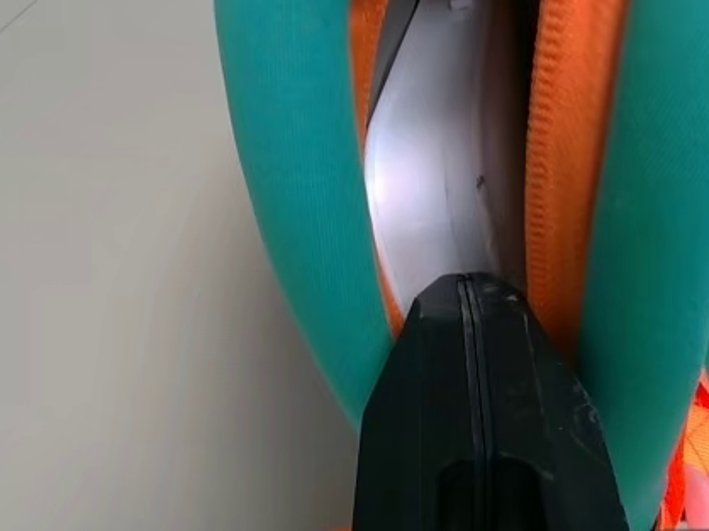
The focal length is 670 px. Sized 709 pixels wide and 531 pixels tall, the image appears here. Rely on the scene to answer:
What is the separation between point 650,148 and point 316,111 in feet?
0.151

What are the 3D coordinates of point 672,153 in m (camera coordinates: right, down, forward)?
(0.038, -0.013, 0.077)

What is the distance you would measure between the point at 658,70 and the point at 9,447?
10.30 inches

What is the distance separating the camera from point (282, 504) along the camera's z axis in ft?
0.798

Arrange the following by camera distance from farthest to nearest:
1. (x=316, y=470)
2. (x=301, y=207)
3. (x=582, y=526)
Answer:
1. (x=316, y=470)
2. (x=301, y=207)
3. (x=582, y=526)

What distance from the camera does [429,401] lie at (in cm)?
8.2

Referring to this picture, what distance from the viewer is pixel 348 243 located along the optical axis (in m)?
0.103

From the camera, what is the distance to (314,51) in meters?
0.094

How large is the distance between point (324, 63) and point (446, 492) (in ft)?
0.196

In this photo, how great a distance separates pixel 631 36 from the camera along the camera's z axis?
7.5cm

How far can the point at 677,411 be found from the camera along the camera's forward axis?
0.098 meters

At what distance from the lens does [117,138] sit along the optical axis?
1.220 ft

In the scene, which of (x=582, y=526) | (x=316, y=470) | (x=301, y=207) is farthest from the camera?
(x=316, y=470)

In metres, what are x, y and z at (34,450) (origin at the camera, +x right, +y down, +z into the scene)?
(-0.117, 0.069, 0.258)

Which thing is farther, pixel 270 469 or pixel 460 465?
pixel 270 469

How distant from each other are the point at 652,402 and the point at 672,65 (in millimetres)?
49

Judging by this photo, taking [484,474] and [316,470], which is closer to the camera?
[484,474]

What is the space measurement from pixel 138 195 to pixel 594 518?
0.314 metres

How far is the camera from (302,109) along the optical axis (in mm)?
97

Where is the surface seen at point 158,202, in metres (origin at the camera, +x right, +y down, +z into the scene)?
(-0.095, -0.031, 0.341)

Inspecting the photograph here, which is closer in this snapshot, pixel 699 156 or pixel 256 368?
pixel 699 156

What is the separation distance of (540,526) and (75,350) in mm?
257

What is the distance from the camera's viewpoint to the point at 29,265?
12.46 inches
